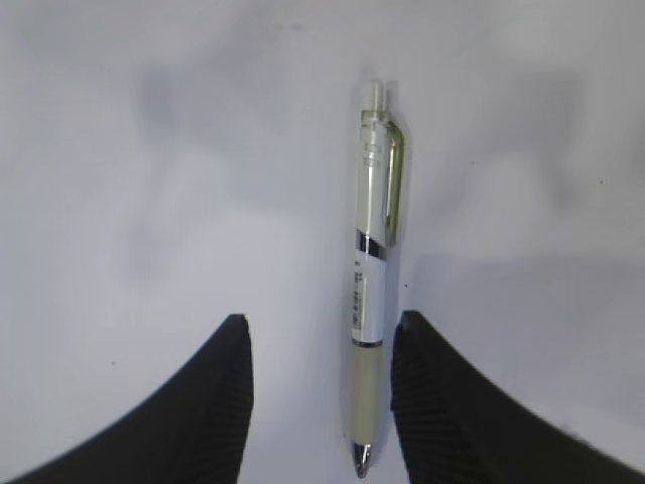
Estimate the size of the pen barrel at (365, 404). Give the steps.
True size ≈ 3.8 cm
Edge pixels: (365, 444), (367, 347)
Size in pixels = √((367 − 365)² + (444 − 347)²) = 97 px
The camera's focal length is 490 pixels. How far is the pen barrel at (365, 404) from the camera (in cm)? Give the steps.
Depth = focal length × true size / size in pixels = 490 × 3.8 / 97 = 19.2 cm
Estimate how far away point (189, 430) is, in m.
0.071
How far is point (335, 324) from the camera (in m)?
0.194
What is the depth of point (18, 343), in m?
0.204
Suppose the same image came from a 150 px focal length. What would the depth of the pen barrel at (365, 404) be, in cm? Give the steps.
Depth = focal length × true size / size in pixels = 150 × 3.8 / 97 = 5.9 cm
